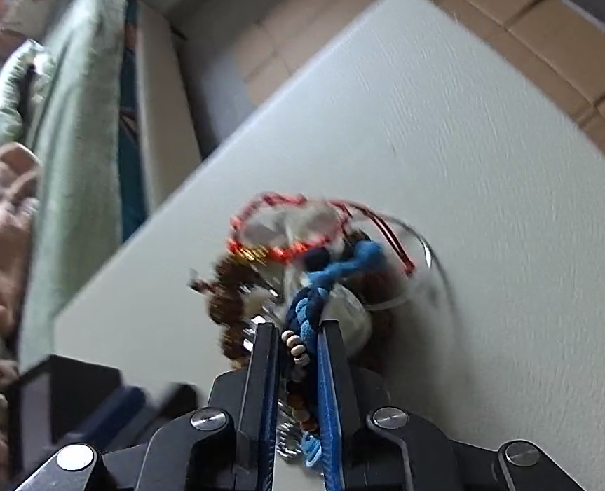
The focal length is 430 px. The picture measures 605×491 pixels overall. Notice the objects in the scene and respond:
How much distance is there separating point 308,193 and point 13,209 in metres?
0.510

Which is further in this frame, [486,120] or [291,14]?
[291,14]

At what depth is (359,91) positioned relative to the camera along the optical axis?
0.737 ft

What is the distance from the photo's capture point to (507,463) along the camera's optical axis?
66mm

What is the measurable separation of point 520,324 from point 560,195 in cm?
5.1

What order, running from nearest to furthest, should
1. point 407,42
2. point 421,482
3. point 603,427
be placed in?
point 421,482 → point 603,427 → point 407,42

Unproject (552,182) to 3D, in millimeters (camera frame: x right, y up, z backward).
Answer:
(96, 23, -146)

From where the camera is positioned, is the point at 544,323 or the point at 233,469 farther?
the point at 544,323

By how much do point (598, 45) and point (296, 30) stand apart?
76.3 centimetres

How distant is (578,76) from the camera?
1.804ft

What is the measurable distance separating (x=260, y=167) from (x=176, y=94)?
895mm

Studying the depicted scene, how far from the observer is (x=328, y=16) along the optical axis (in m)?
0.979

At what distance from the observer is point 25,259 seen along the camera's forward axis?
0.494m

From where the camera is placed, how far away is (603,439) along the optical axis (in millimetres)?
108

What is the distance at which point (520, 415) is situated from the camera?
130 mm

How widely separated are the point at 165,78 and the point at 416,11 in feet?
3.206

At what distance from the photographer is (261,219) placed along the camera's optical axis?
19.8 centimetres

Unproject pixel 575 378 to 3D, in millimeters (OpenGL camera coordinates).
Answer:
(93, -46, -122)

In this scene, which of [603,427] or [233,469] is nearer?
[233,469]

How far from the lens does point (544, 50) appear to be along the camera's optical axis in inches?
23.50

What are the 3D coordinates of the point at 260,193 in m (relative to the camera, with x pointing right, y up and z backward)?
(-0.025, 0.030, -0.251)

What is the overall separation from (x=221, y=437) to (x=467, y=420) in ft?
0.342

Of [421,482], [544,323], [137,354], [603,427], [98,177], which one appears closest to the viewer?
[421,482]
